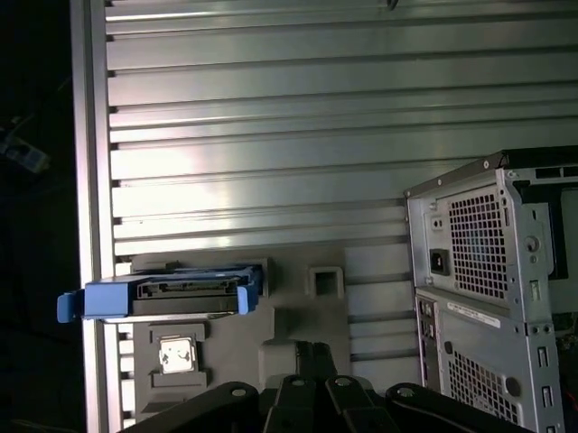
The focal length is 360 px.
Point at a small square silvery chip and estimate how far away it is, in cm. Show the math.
Position in the image: (177, 351)
Endpoints: (159, 355), (194, 355)
Span in pixels = 194 - 159 = 35 px
Real span ≈ 3.4 cm
Distance from the camera = focal length · real span / span in pixels = 360 · 3.4 / 35 = 35.0 cm
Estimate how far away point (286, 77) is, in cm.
38.3
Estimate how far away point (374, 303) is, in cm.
37.2
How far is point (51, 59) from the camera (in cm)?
120.3
